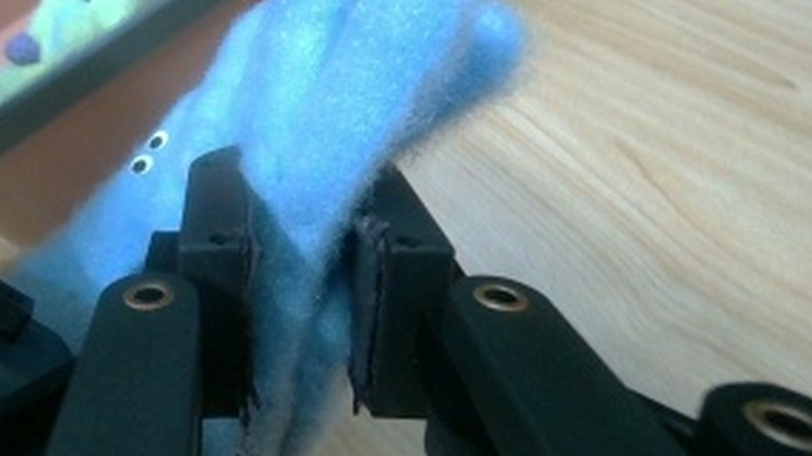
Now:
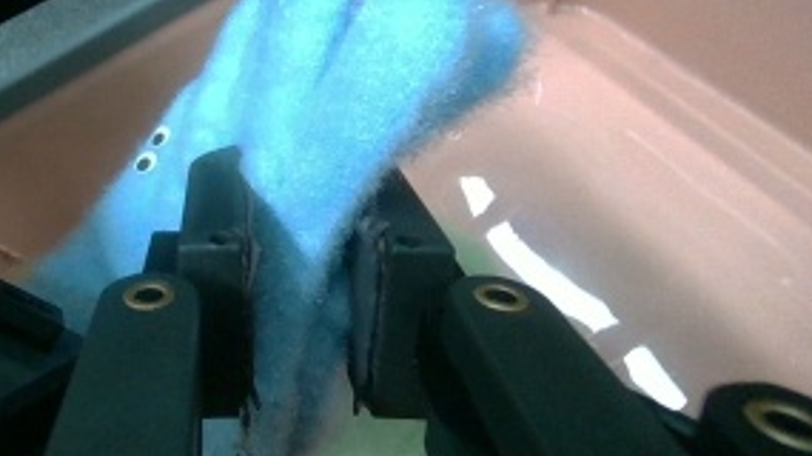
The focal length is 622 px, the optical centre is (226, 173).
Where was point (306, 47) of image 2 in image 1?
moved
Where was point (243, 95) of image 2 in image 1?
moved
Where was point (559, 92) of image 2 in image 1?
out of view
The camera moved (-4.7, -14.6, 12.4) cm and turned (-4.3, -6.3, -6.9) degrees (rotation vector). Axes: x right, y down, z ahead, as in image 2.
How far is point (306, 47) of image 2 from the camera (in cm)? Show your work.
In image 1: it moved, so can't triangulate
Depth by eye ~ 8.1 cm
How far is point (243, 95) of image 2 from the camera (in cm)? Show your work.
In image 1: it moved, so can't triangulate
Depth by eye ~ 9.9 cm
